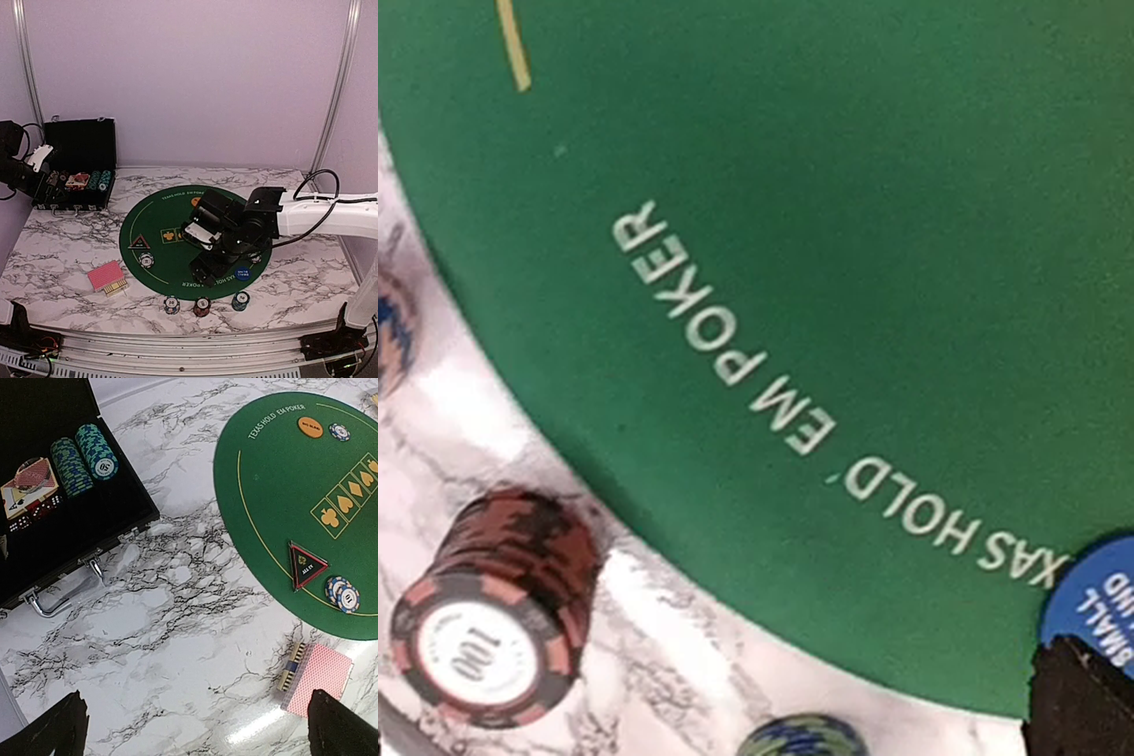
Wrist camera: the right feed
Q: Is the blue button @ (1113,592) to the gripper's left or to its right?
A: right
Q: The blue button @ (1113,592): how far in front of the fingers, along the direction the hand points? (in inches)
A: 2.8
